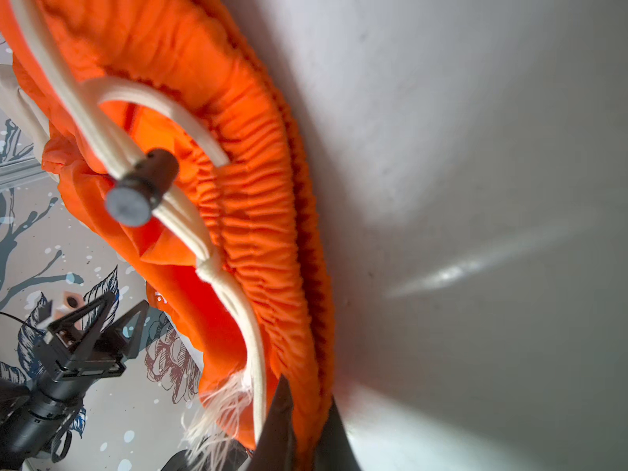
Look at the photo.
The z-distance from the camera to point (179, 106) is 2.4 inches.
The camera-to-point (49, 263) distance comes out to 25.9 inches.
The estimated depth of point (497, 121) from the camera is 1.5 inches.
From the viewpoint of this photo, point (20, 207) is 26.0 inches away.
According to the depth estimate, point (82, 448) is 23.6 inches from the camera.
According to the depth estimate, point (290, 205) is 2.6 inches from the camera.
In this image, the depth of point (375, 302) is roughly 2.9 inches.
